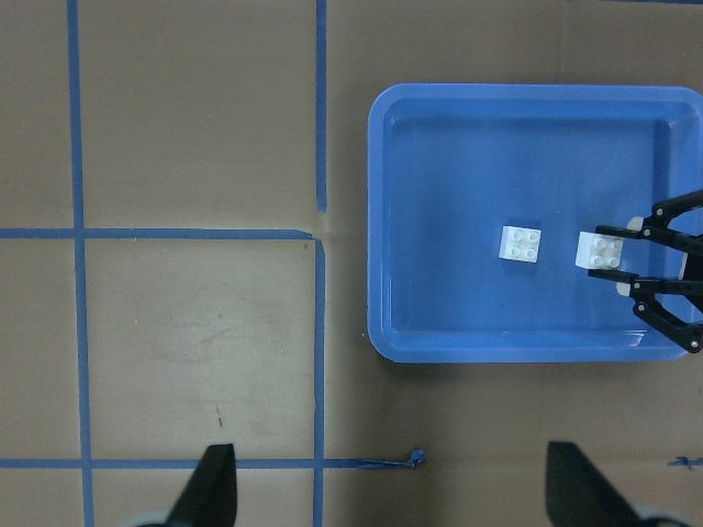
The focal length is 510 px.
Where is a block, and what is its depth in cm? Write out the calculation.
Pixel: (519, 242)
Opposite edges: (501, 241), (538, 246)
Size in pixels = √((538 − 501)² + (246 − 241)²) = 37 px
Actual size ≈ 3.7 cm
Depth = focal length × actual size ÷ size in pixels = 510 × 3.7 ÷ 37 = 51.0 cm
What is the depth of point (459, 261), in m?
0.523
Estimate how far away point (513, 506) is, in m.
0.547
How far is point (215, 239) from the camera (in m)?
0.516
